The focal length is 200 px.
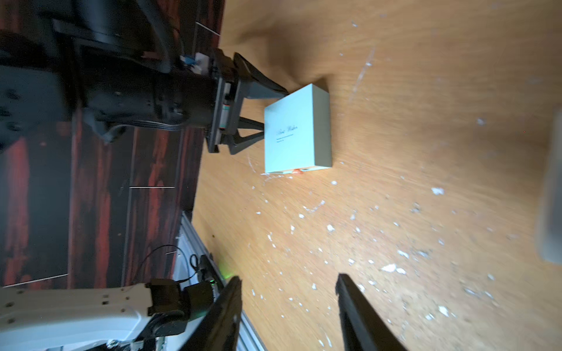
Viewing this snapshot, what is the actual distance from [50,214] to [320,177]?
26.30 inches

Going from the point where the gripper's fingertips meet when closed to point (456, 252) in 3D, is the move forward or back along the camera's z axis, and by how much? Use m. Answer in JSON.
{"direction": "forward", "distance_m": 0.061}

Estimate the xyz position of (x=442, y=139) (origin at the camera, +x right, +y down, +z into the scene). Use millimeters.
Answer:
(134, -28, 166)

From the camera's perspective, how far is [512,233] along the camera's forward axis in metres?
0.135

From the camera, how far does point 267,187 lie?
0.336 meters

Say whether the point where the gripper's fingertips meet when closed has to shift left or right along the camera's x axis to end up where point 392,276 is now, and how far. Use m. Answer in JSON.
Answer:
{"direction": "right", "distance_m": 0.105}

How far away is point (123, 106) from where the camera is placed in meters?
0.185

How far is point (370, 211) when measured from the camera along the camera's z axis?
0.207 meters

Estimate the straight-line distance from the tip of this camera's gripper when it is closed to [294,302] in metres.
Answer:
0.223

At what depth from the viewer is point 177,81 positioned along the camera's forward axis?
19.3 cm

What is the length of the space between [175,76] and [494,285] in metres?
0.308

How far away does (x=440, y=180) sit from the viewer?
16.5 centimetres

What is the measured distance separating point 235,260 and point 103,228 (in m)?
0.438

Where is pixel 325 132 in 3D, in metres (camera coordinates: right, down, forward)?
(0.052, -0.048, 0.239)

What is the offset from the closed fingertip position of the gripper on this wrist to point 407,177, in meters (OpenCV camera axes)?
(0.115, -0.048, 0.088)

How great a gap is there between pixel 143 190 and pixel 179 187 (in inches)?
3.76

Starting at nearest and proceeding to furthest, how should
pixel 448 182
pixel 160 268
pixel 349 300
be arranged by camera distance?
pixel 349 300 < pixel 448 182 < pixel 160 268

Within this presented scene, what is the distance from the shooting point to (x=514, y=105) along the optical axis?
0.136 meters

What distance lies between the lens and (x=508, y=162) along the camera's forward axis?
13.8 centimetres

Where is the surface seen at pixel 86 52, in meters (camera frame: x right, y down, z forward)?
(-0.160, -0.093, 0.161)

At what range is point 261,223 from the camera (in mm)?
346

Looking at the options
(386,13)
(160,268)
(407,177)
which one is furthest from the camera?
(160,268)

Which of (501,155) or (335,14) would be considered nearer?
(501,155)

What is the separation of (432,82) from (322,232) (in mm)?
183

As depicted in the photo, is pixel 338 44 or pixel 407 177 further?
pixel 338 44

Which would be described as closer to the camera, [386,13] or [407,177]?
[407,177]

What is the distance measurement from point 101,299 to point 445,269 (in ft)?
1.439
